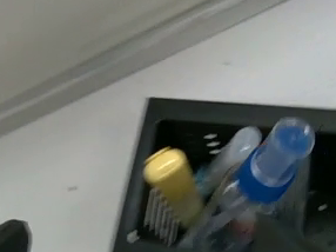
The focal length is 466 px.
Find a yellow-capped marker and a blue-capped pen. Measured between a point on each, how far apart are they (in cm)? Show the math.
Yellow-capped marker: at (169, 179), depth ≈ 26.3 cm
Blue-capped pen: at (273, 158), depth ≈ 21.4 cm
Difference across the image ≈ 4.8 cm
Depth difference = 26.3 - 21.4 = 4.9 cm
Distance = sqrt(difference across the image^2 + depth difference^2) = sqrt(4.8^2 + 4.9^2) = 6.9 cm
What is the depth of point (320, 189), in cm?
34.1
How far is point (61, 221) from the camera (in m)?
0.425
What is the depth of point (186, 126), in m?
0.287
